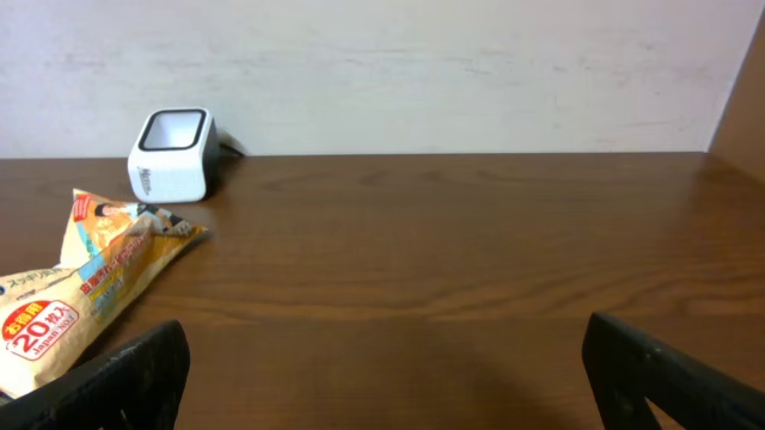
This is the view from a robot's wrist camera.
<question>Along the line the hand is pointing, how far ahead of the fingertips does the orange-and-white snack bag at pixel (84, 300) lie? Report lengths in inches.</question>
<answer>5.9</answer>
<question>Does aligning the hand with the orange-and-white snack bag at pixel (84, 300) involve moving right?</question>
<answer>no</answer>
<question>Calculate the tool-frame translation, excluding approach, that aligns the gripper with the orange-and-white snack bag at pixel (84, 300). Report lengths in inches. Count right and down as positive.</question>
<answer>-8.3, 3.9</answer>
